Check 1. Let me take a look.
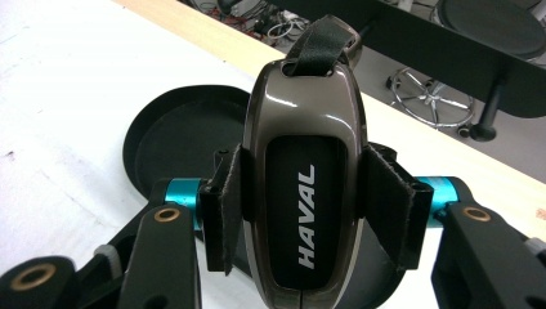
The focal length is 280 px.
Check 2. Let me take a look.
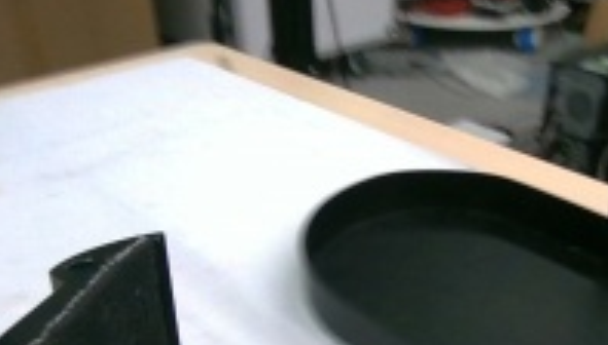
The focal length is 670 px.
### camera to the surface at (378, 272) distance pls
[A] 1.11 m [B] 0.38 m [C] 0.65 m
B

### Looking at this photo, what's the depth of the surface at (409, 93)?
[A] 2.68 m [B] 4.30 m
A

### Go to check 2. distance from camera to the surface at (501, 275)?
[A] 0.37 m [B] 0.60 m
A

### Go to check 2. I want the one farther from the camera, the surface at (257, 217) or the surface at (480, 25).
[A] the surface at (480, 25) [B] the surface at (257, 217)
A

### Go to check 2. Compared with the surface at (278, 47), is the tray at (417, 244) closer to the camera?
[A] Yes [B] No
A

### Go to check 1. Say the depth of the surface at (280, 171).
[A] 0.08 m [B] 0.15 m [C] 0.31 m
A

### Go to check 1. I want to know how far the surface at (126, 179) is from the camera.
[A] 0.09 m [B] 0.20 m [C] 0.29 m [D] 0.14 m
C

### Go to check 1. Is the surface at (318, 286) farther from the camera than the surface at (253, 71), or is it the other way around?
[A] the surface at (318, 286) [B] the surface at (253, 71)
B

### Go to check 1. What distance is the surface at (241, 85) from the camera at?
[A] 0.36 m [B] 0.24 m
A

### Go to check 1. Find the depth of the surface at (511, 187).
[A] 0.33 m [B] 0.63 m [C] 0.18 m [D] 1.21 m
A

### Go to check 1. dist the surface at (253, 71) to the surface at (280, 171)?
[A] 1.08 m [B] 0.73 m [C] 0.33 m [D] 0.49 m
C

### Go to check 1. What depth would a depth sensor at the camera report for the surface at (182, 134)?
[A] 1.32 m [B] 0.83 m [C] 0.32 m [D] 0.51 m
C

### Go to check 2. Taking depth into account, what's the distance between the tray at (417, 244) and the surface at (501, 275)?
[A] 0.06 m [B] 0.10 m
A

